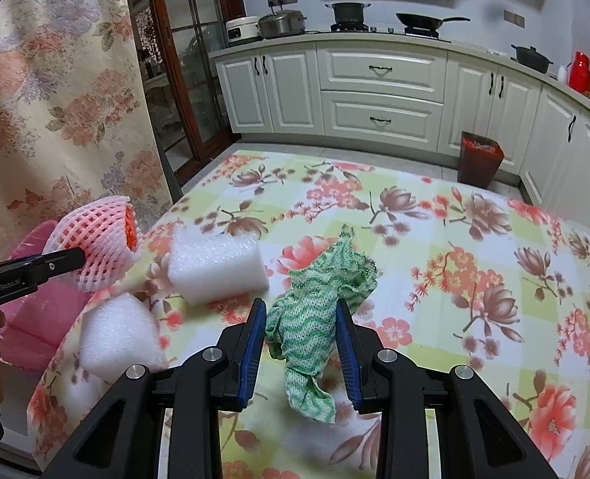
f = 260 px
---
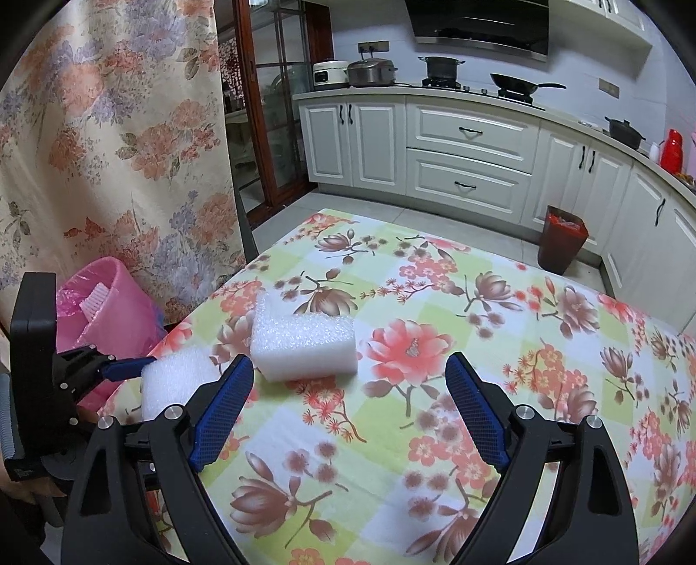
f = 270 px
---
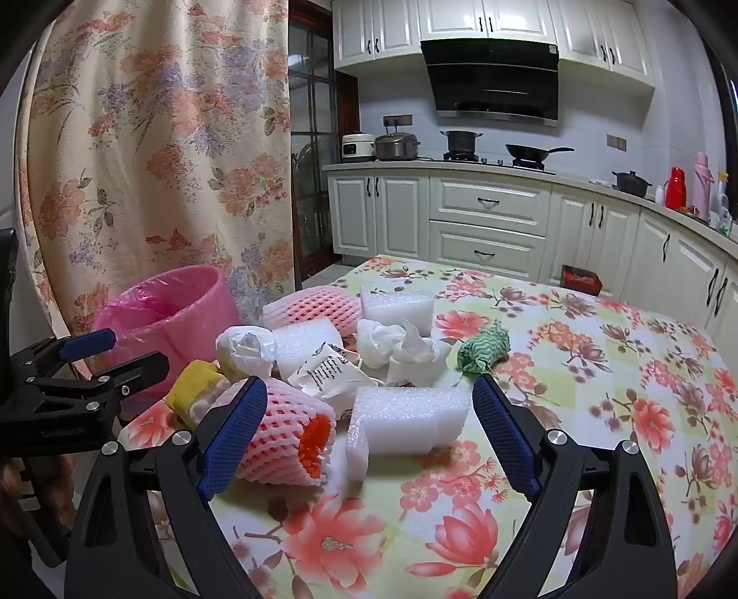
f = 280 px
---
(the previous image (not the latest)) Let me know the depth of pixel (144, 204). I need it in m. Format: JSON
{"value_m": 0.380}
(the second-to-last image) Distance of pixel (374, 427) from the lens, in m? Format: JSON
{"value_m": 0.191}
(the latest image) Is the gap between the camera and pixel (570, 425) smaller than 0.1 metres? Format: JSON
{"value": false}
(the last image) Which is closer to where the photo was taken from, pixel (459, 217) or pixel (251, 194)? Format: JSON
{"value": "pixel (251, 194)"}
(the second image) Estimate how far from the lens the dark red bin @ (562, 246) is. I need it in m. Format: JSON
{"value_m": 1.042}
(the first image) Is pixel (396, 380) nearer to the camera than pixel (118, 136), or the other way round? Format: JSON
{"value": "pixel (396, 380)"}
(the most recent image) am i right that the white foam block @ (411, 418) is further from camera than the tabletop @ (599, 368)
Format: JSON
{"value": false}
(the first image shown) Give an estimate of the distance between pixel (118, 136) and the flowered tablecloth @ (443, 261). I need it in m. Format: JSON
{"value_m": 0.653}
